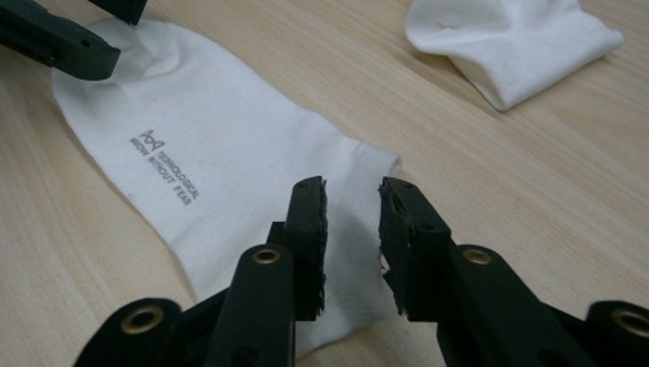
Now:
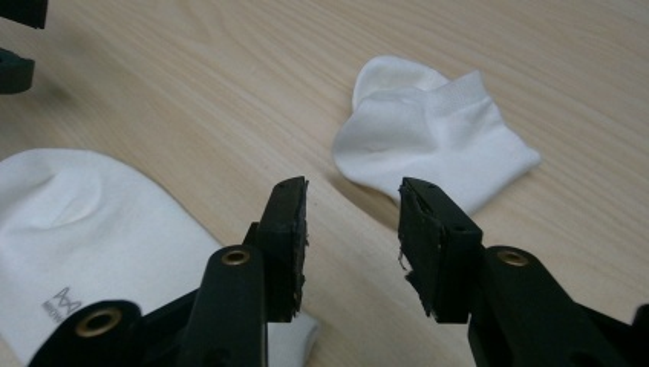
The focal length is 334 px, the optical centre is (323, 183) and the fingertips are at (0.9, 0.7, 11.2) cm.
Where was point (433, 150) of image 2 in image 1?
[507, 29]
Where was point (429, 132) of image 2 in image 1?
[503, 10]
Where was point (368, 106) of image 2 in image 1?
out of view
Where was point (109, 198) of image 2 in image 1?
[188, 59]
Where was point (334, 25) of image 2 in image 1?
out of view
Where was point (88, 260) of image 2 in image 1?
[169, 109]
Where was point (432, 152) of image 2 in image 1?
[506, 30]
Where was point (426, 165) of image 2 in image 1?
[500, 40]
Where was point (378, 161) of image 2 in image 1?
[451, 36]
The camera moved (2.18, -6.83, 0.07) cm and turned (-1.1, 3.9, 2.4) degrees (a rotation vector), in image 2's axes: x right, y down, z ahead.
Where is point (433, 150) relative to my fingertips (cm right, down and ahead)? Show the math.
Match in image 1: (507, 29)
Lens distortion: small
With the camera's turn undone = (507, 29) rotated by (1.1, -3.9, -2.4) degrees = (473, 20)
Disparity in y = 20 - 150 = -130 px
Pixels from centre = 20 - 183 = -163 px
Depth = (focal length * move down - pixels from centre * move ahead) / disparity = (334 * (-6.83) - (-163) * 0.07) / (-130) = (-2281.22 - (-11.41)) / (-130) = -2269.81 / (-130) = 17.5 cm
Right of the camera = (x - centre x) * depth / focal length = (433 - 323) * 17.5 / 334 = 5.8 cm
Down from the camera = (y - centre y) * depth / focal length = (150 - 183) * 17.5 / 334 = -1.7 cm
From the fingertips = (right, down, depth) - fingertips = (5.8, -1.7, 17.5) - (0.9, 0.7, 11.2) = (4.9, -2.4, 6.3) cm
Between the fingers? no
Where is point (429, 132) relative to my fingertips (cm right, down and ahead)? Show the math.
Match in image 1: (503, 10)
Lens distortion: small
With the camera's turn undone = (503, 10) rotated by (1.1, -3.9, -2.4) degrees = (469, 1)
Disparity in y = 1 - 132 = -131 px
Pixels from centre = 1 - 183 = -182 px
Depth = (focal length * move down - pixels from centre * move ahead) / disparity = (334 * (-6.83) - (-182) * 0.07) / (-131) = (-2281.22 - (-12.74)) / (-131) = -2268.48 / (-131) = 17.3 cm
Right of the camera = (x - centre x) * depth / focal length = (429 - 323) * 17.3 / 334 = 5.5 cm
Down from the camera = (y - centre y) * depth / focal length = (132 - 183) * 17.3 / 334 = -2.6 cm
From the fingertips = (right, down, depth) - fingertips = (5.5, -2.6, 17.3) - (0.9, 0.7, 11.2) = (4.6, -3.3, 6.1) cm
Between the fingers? no
